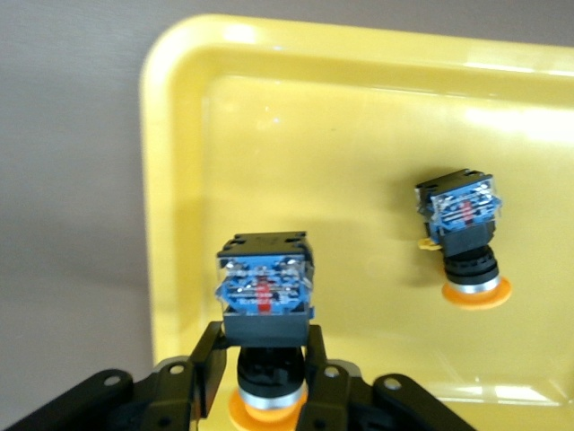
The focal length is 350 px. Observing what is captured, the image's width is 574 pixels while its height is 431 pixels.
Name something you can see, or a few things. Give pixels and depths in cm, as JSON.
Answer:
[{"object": "yellow button", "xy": [266, 287], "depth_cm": 13.1}, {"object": "yellow tray", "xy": [359, 118], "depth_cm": 19.6}]

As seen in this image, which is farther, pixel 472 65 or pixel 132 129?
pixel 132 129

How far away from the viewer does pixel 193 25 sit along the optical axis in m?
0.16

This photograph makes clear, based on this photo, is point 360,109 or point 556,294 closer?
point 360,109

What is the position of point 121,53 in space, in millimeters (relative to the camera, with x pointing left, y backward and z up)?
(89, -183, 87)

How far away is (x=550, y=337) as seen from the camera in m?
0.25

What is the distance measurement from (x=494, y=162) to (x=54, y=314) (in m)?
0.30

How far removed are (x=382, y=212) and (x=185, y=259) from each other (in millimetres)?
122

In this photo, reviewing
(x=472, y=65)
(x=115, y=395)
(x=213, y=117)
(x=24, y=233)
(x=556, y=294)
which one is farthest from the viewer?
(x=556, y=294)

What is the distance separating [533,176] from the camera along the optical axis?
0.683 ft

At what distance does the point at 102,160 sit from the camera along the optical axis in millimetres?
201

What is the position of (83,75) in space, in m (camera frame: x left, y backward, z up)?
(0.112, -0.187, 0.076)

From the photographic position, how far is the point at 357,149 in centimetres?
20.1

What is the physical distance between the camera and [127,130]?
19.6cm

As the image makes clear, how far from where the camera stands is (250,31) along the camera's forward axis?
159 millimetres

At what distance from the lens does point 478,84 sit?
0.593ft

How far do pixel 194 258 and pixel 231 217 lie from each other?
3.4 cm

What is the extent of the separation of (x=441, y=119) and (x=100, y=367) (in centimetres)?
28.0
